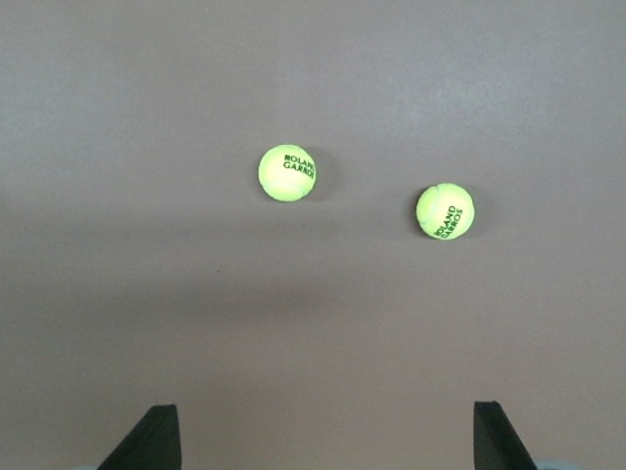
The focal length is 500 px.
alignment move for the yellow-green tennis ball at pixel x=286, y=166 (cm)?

left by 6.9 centimeters, then up by 8.4 centimeters

